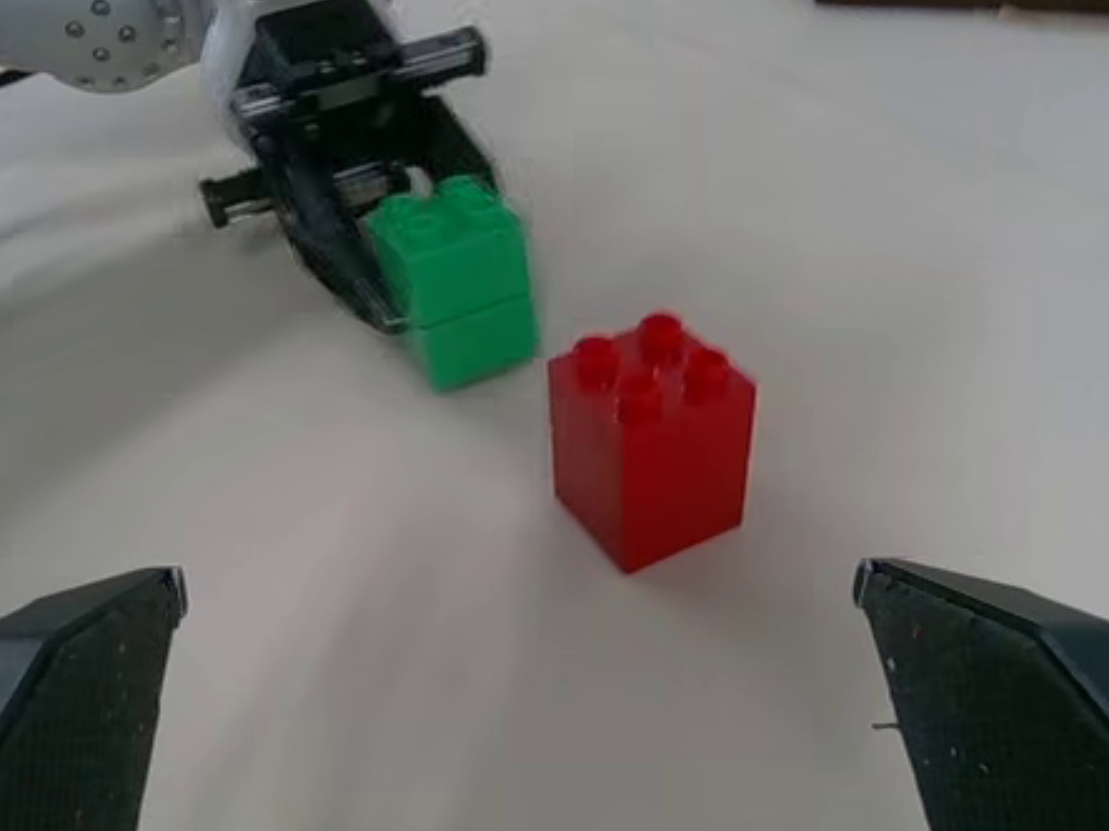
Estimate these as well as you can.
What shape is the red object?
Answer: It is a boxy block with four round studs on top.
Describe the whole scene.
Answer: A red toy block with studs stands on a whitish surface between two dark jaws at the lower corners. At the upper left, a black gripper attached to a white arm grasps a green block or stack. A dark brown edge shows at the top right.
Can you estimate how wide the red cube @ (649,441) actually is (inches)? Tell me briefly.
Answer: Best guess: 1.6 inches.
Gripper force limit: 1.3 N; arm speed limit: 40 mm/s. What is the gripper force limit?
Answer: 1.3 N
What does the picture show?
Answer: A black gripper on a white arm holds green blocks near a red block on a pale surface, with two dark gripper jaws in the foreground.
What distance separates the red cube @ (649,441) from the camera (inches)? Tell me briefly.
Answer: Its depth is about 7.4 inches.
